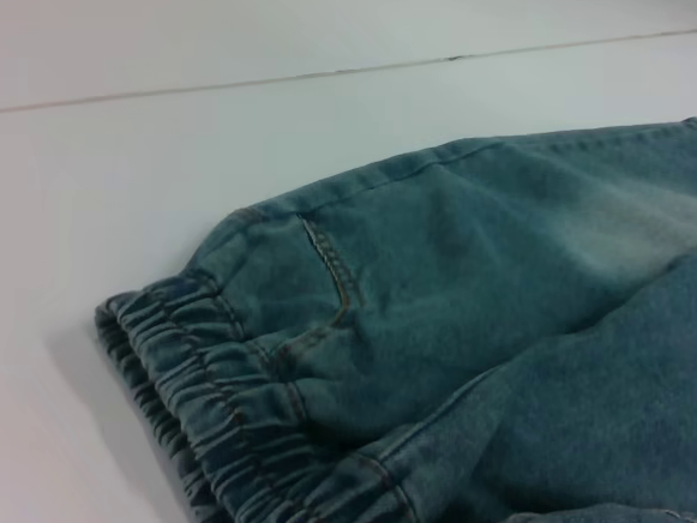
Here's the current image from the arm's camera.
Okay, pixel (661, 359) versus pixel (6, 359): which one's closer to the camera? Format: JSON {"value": "pixel (6, 359)"}
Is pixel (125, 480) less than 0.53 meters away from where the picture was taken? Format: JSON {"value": true}
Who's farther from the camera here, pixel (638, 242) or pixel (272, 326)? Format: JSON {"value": "pixel (638, 242)"}
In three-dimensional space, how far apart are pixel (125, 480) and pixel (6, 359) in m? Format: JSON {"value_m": 0.065}
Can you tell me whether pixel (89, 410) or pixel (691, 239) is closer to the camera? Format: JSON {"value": "pixel (89, 410)"}
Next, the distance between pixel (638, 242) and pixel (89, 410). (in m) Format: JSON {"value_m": 0.311}
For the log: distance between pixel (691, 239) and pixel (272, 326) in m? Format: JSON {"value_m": 0.268}
